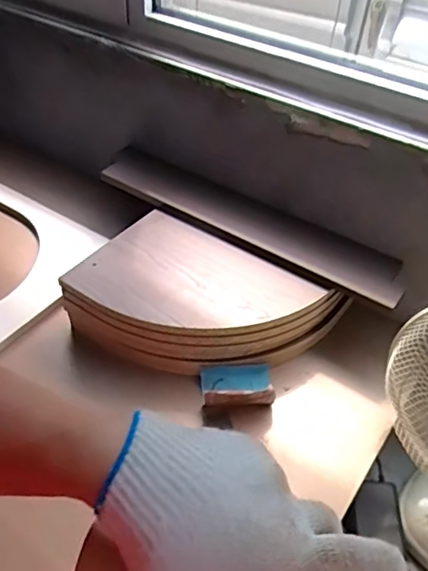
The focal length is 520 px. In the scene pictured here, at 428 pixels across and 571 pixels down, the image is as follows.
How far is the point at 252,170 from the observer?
1030 millimetres

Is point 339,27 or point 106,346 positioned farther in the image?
point 339,27

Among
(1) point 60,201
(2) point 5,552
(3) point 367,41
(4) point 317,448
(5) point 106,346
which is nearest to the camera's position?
(2) point 5,552

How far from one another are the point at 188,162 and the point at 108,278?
36.4cm

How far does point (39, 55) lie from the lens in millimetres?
1023

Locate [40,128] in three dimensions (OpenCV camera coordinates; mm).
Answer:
(-422, -382, 1274)

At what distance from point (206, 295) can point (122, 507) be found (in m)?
0.586

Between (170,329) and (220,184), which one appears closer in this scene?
(170,329)

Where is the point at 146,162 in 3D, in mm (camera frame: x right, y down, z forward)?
(-144, -261, 1116)

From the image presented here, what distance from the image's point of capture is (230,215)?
43.43 inches

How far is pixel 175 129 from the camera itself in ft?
3.522

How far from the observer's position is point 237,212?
109.8 centimetres

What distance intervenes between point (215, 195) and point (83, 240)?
290mm

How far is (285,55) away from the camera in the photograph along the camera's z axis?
0.915 metres

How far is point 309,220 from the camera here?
1024 millimetres

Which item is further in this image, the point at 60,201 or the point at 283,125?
the point at 60,201

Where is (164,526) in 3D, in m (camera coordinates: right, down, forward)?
(-0.024, 0.116, 0.247)

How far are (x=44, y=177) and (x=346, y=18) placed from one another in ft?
5.477

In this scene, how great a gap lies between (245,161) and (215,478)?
2.729ft

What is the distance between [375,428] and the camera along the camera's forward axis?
800mm

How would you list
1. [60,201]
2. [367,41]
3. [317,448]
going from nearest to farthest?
[317,448]
[60,201]
[367,41]

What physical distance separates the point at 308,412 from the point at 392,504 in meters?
0.230

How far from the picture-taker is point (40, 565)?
0.659 m
